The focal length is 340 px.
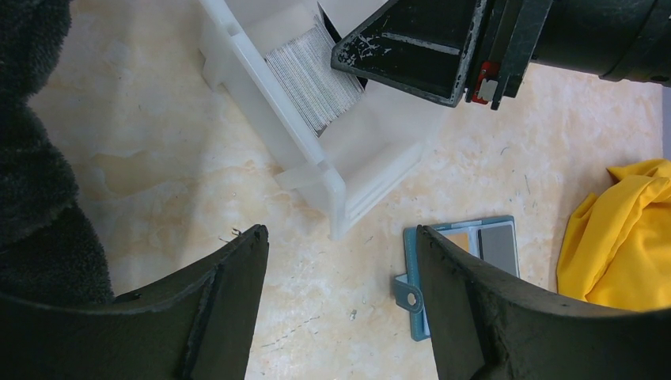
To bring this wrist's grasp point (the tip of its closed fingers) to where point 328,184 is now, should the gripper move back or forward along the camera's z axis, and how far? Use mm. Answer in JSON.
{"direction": "forward", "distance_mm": 46}

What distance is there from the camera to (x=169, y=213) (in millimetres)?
230

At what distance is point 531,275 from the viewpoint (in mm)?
402

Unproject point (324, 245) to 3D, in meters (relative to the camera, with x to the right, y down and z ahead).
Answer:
(-0.014, 0.045, 0.281)

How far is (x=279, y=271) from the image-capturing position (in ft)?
0.860

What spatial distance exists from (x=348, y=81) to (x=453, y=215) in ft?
0.648

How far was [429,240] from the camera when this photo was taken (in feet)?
0.437

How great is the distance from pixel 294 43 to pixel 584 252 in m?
0.407

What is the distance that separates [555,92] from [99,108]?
51.3 centimetres

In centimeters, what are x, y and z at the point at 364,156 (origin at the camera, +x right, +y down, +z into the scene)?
(2.1, -3.0, 30.3)

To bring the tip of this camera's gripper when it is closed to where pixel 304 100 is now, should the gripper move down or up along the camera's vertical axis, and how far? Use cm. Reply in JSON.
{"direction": "up", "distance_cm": 7.3}

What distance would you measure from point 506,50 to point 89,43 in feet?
0.807

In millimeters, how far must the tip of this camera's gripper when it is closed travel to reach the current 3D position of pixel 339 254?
142

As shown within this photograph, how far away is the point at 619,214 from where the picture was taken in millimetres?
394

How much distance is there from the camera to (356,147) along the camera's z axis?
0.303 m

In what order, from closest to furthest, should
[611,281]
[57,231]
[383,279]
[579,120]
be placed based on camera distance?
1. [57,231]
2. [383,279]
3. [611,281]
4. [579,120]

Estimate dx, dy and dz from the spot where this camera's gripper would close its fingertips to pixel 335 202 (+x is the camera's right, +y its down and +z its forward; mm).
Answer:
(-3, -12, 56)

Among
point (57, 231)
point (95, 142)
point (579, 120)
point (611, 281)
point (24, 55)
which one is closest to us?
point (24, 55)

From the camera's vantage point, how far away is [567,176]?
455mm

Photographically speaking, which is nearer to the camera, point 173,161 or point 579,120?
point 173,161

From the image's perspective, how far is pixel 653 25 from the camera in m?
0.128

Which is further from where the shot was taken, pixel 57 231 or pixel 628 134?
pixel 628 134

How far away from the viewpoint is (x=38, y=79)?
9.4cm

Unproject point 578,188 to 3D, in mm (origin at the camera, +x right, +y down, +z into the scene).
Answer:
(327, -2, 465)

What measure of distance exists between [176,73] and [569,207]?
48.1cm

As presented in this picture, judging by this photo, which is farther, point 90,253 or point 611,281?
point 611,281

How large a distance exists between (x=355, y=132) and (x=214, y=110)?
0.119 meters
